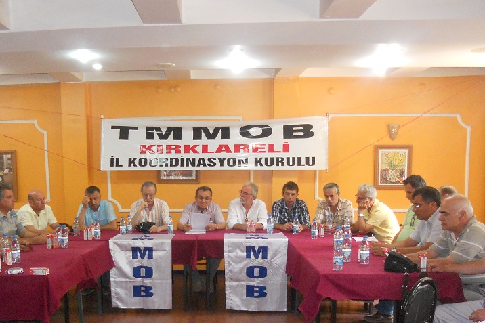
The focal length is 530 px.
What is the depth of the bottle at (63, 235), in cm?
511.4
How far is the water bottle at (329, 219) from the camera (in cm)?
603.9
